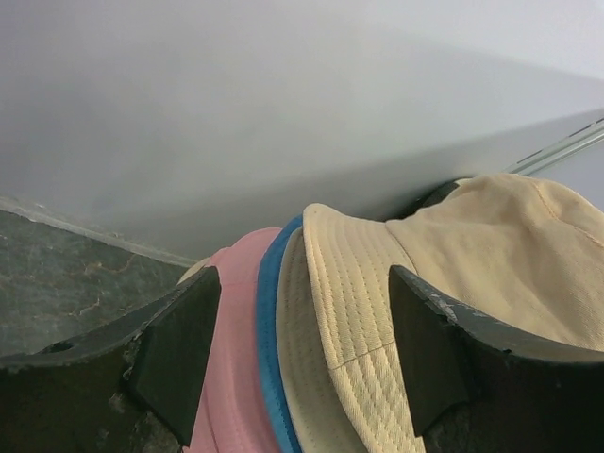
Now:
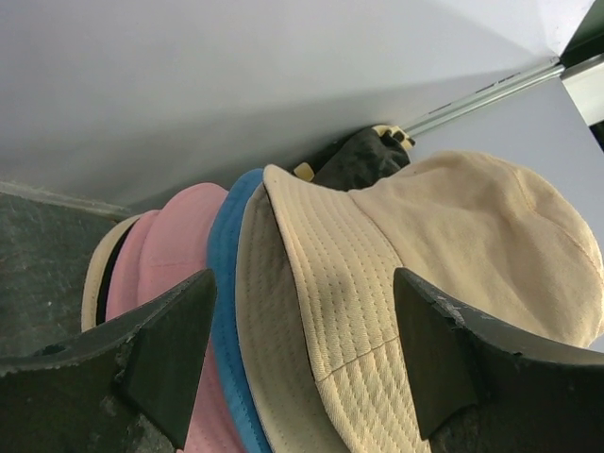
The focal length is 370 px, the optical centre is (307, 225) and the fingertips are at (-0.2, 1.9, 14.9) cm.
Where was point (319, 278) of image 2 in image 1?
[334, 285]
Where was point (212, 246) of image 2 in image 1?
[263, 268]
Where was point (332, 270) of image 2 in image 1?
[347, 279]
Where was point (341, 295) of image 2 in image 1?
[352, 297]
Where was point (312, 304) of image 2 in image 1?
[326, 305]
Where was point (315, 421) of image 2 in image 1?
[341, 421]
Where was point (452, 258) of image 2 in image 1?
[469, 266]
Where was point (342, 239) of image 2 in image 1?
[361, 251]
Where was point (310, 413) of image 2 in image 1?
[336, 413]
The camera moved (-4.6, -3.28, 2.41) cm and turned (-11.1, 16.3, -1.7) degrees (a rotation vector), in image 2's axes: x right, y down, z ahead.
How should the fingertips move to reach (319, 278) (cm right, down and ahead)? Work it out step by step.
Same point in image 1: (334, 285)
Lens distortion: small
Corrected for the turn = (334, 285) rotated by (11.1, -16.3, 1.7) degrees = (227, 212)
Parallax in x = 227 - 319 = -92 px
Pixels from centre = 227 - 307 = -80 px
Depth = (focal length * move right - pixels from centre * move ahead) / parallax = (370 * (-4.6) - (-80) * 2.41) / (-92) = (-1702 - (-192.8)) / (-92) = -1509.2 / (-92) = 16.4 cm
Right of the camera = (x - centre x) * depth / focal length = (319 - 307) * 16.4 / 370 = 0.5 cm
Down from the camera = (y - centre y) * depth / focal length = (278 - 225) * 16.4 / 370 = 2.3 cm
From the fingertips = (right, down, depth) - fingertips = (0.5, 2.3, 16.4) - (-0.2, 1.9, 14.9) = (0.7, 0.4, 1.5) cm
Between the fingers? maybe
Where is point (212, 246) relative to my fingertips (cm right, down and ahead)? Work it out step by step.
Same point in image 1: (263, 268)
Lens distortion: small
Corrected for the turn = (263, 268) rotated by (11.1, -16.3, 1.7) degrees = (149, 193)
Parallax in x = 149 - 212 = -63 px
Pixels from centre = 149 - 307 = -158 px
Depth = (focal length * move right - pixels from centre * move ahead) / parallax = (370 * (-4.6) - (-158) * 2.41) / (-63) = (-1702 - (-380.78)) / (-63) = -1321.22 / (-63) = 21.0 cm
Right of the camera = (x - centre x) * depth / focal length = (212 - 307) * 21.0 / 370 = -5.4 cm
Down from the camera = (y - centre y) * depth / focal length = (246 - 225) * 21.0 / 370 = 1.2 cm
From the fingertips = (right, down, depth) - fingertips = (-5.4, 1.2, 21.0) - (-0.2, 1.9, 14.9) = (-5.2, -0.7, 6.1) cm
Between the fingers? no
